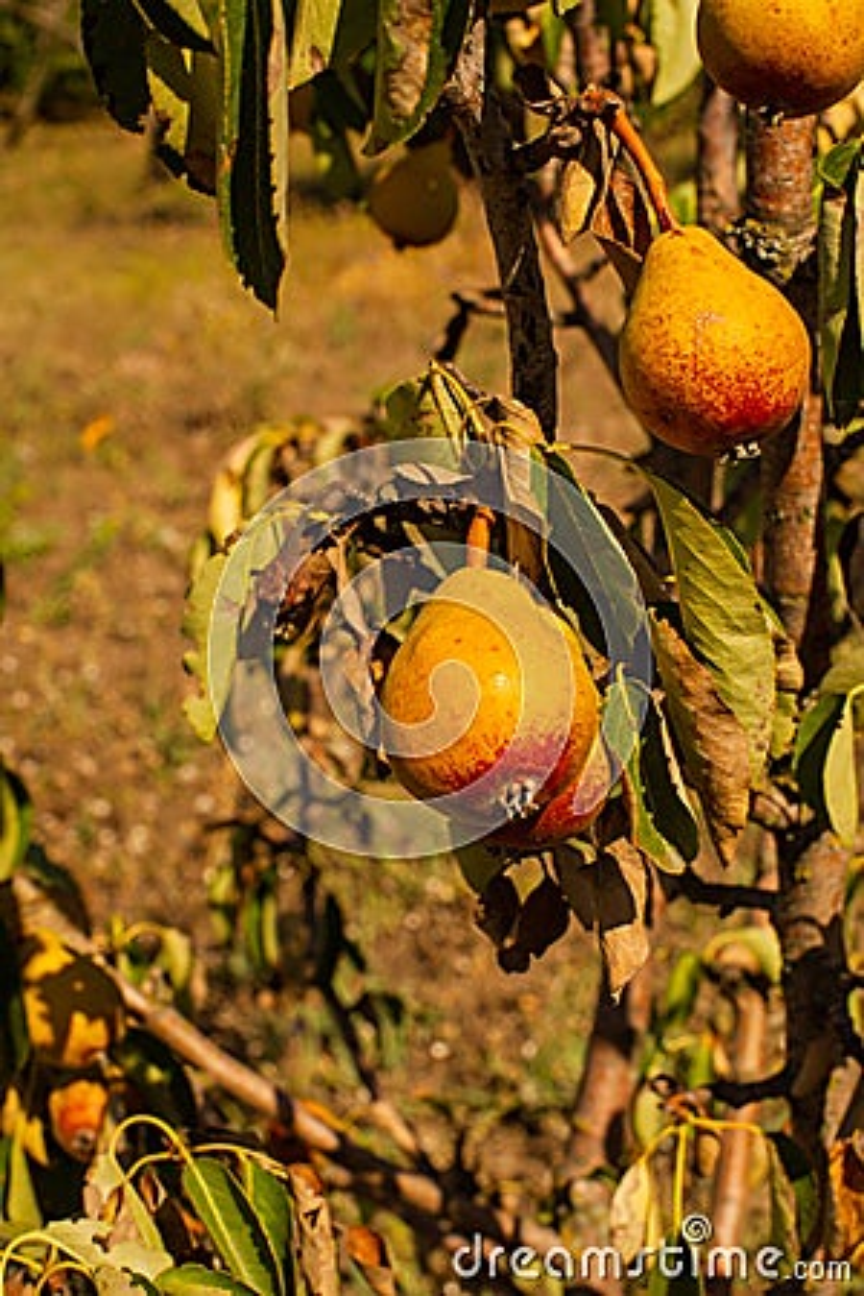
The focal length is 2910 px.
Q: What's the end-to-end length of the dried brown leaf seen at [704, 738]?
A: 7.3cm end to end.
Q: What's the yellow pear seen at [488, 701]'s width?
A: I'd estimate 6.1cm.
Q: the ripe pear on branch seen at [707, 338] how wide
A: roughly 5.3cm
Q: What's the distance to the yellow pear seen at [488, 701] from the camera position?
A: 82.2cm.
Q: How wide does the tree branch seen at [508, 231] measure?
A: Somewhere near 1.3cm.
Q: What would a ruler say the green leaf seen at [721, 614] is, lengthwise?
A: Roughly 9.4cm.
